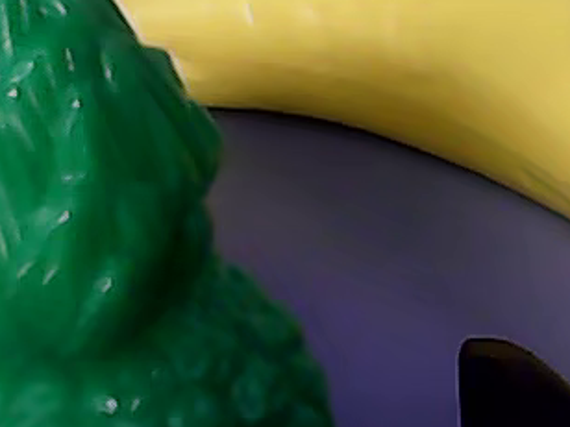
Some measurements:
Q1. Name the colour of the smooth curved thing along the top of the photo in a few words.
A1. Yellow

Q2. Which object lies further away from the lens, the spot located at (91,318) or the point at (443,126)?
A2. The point at (443,126) lies farther out.

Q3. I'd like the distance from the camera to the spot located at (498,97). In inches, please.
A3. Roughly 7.2 inches.

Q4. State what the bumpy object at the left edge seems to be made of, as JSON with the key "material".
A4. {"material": "shiny moulded plastic or rubber"}

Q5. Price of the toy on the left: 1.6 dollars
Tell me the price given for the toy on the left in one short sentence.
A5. The toy's price is 1.6 dollars.

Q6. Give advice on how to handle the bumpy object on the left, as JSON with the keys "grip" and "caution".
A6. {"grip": "close slowly around its sides with moderate force", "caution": "its shiny, uneven surface may slip, so check the hold before lifting"}

